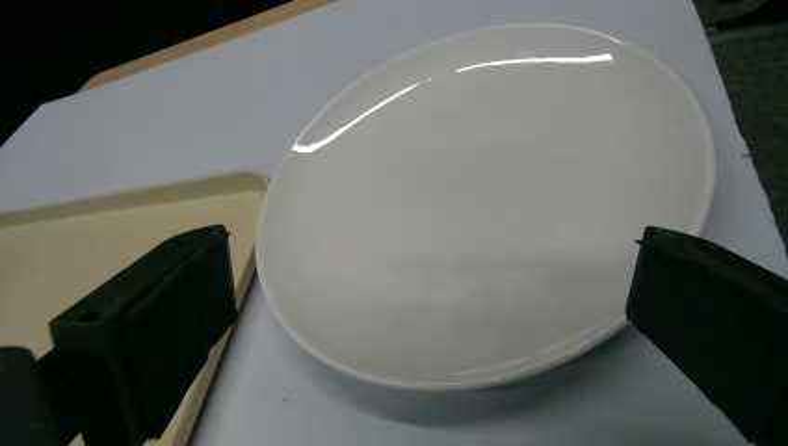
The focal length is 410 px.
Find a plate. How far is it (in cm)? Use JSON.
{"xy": [476, 181], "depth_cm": 19.0}
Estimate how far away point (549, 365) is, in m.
0.12
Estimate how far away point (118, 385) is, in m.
0.06
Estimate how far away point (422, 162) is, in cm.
21.1
